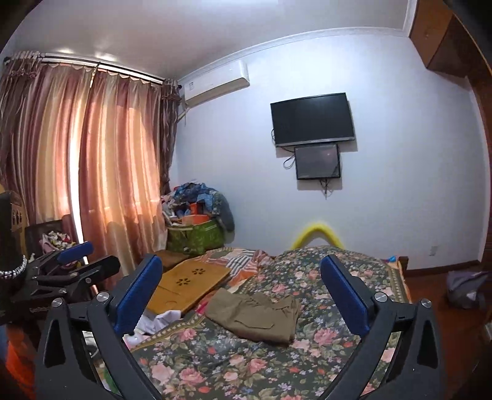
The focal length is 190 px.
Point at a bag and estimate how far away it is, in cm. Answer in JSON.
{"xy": [190, 239], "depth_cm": 176.5}
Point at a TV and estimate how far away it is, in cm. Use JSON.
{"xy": [322, 118], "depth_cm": 141.6}
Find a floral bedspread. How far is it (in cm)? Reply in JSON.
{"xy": [193, 358], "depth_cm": 35.6}
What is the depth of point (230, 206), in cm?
204.4
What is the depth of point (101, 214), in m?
1.33
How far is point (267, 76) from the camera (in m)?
1.65
